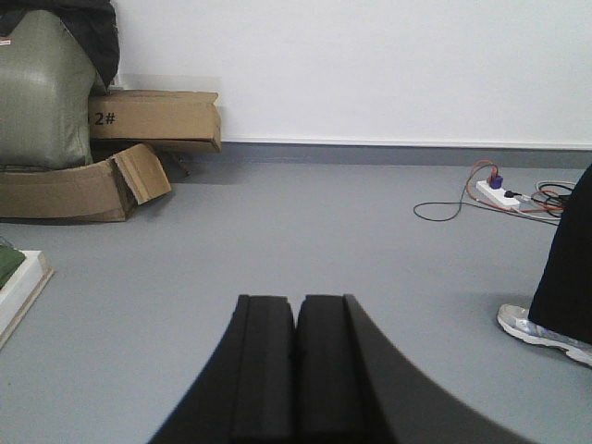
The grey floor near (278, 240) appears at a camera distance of 1.7 m.
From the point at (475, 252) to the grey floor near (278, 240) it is 0.7 m.
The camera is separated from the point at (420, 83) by 2.1 m.
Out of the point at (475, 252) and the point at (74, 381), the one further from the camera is the point at (475, 252).
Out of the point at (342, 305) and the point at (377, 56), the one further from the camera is the point at (377, 56).
